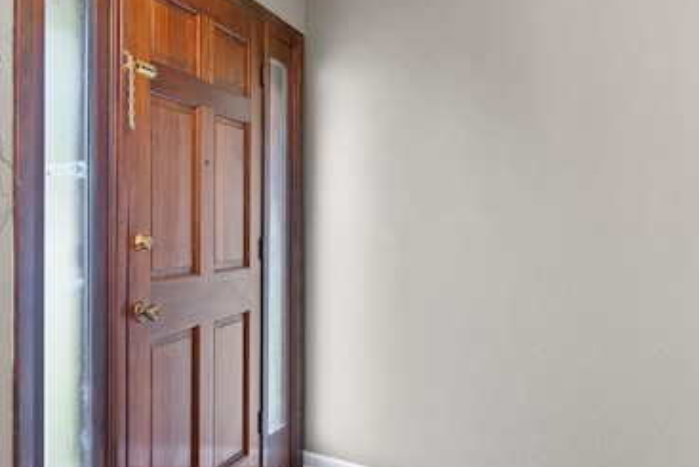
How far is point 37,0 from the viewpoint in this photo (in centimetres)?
147

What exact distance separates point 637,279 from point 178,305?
160cm

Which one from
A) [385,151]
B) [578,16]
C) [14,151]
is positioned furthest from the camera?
[385,151]

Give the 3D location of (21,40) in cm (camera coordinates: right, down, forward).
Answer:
(-78, -46, 142)

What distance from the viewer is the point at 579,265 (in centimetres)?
230

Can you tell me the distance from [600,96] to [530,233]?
1.85 ft

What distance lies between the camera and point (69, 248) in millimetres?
1670

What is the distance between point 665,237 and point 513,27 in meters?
0.97

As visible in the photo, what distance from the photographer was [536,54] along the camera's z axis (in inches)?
92.7

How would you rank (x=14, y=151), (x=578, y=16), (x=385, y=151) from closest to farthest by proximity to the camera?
(x=14, y=151), (x=578, y=16), (x=385, y=151)

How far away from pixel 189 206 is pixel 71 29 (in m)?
0.71

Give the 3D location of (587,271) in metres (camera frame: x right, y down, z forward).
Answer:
(0.87, 0.14, 2.29)

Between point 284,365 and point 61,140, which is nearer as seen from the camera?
point 61,140

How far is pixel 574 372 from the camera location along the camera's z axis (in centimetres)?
233

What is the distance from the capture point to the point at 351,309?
287cm

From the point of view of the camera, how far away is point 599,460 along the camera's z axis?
7.53ft

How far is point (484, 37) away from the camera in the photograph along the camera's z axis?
2.47 metres

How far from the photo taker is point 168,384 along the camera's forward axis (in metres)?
2.05

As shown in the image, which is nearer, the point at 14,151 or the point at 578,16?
the point at 14,151

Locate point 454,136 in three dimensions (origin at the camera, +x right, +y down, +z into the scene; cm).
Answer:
(43, -41, 256)

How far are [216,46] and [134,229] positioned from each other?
84cm

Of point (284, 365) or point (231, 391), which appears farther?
point (284, 365)

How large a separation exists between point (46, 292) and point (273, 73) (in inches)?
61.6
